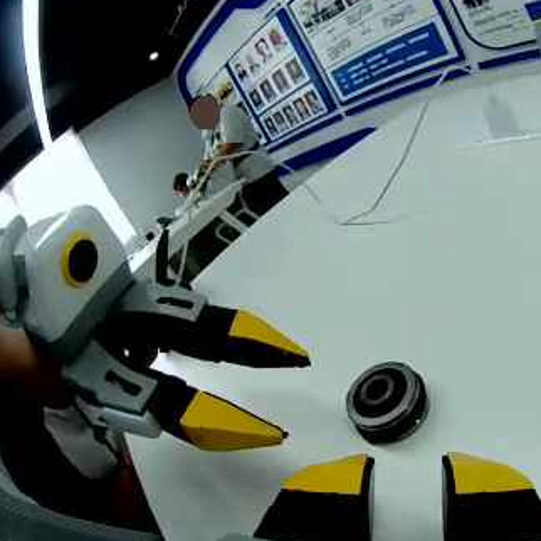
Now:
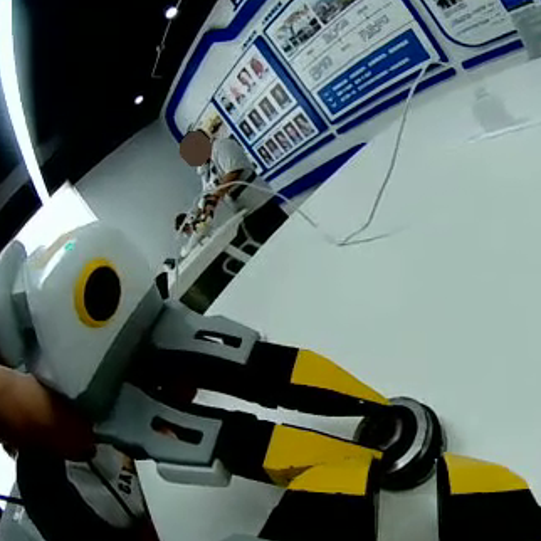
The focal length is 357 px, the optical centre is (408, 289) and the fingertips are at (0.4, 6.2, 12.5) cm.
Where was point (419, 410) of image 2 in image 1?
[409, 375]
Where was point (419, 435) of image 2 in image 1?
[407, 396]
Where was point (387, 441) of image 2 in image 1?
[377, 397]
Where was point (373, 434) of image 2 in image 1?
[364, 393]
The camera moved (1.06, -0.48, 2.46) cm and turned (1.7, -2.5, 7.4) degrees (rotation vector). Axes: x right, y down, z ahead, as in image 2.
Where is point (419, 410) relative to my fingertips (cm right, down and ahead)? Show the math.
Match in image 1: (409, 375)
Lens distortion: too large to triangulate
Depth ≈ 15.1 cm
Right of the camera ≈ 0.5 cm
Down from the camera ≈ 5.4 cm
Offset = (right, down, depth) − fingertips = (0.5, 5.4, 15.1) − (0.4, 6.2, 12.5) = (0.1, -0.8, 2.6) cm
Is that point where the fingertips would close? no
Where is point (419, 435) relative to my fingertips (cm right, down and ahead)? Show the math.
Match in image 1: (407, 396)
Lens distortion: too large to triangulate
Depth ≈ 14.1 cm
Right of the camera ≈ 0.5 cm
Down from the camera ≈ 6.2 cm
Offset = (right, down, depth) − fingertips = (0.5, 6.2, 14.1) − (0.4, 6.2, 12.5) = (0.1, 0.0, 1.6) cm
Is that point where the fingertips would close? no
